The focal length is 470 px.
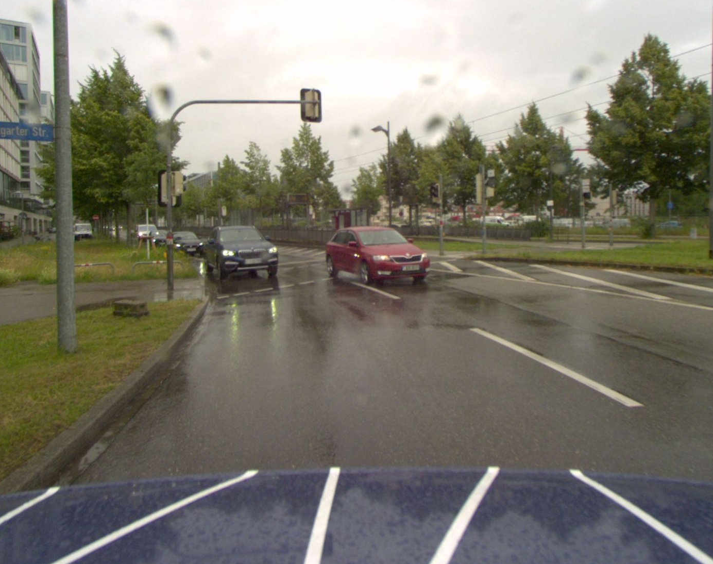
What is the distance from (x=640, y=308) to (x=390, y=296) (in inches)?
185

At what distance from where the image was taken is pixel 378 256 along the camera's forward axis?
472 inches

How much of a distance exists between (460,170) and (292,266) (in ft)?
113

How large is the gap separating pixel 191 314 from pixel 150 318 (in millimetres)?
734

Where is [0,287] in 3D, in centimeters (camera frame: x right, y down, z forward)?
(-990, 14, 1265)

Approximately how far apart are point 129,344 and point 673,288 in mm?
10424

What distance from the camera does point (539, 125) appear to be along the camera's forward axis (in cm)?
4245

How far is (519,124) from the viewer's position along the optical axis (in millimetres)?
43148

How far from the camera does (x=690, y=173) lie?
113 ft

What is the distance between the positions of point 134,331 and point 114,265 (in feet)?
35.4

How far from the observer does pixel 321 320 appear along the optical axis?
329 inches

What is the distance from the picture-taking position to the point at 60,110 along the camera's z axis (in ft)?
17.0

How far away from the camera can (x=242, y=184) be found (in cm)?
4007

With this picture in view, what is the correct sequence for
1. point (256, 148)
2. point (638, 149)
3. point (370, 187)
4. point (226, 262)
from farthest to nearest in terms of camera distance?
1. point (370, 187)
2. point (256, 148)
3. point (638, 149)
4. point (226, 262)

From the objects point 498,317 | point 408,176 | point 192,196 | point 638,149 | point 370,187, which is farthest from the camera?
point 192,196

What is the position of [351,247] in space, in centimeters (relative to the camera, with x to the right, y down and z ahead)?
(-17, -98, 1287)

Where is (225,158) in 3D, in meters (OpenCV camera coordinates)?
(-14.16, -13.28, 48.48)

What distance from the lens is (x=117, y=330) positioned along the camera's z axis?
304 inches

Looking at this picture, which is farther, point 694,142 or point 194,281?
point 694,142

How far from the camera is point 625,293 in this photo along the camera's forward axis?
973 cm

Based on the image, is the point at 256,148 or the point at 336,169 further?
the point at 256,148

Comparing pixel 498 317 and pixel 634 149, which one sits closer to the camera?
pixel 498 317

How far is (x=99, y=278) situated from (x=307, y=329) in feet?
30.8
